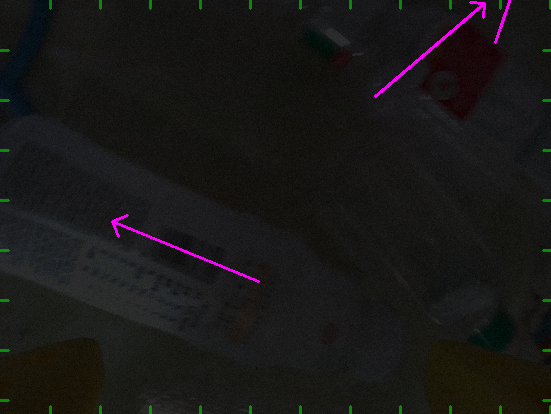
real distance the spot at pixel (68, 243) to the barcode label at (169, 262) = 38 mm
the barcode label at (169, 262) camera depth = 152 mm
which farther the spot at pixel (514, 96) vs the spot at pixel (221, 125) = The spot at pixel (221, 125)
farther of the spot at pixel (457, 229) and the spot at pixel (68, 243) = The spot at pixel (457, 229)
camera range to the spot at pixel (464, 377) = 78 mm
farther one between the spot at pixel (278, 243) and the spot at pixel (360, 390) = The spot at pixel (360, 390)
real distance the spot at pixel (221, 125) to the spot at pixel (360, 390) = 179 mm
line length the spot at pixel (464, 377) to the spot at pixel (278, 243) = 102 mm
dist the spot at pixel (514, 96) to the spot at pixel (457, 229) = 90 mm
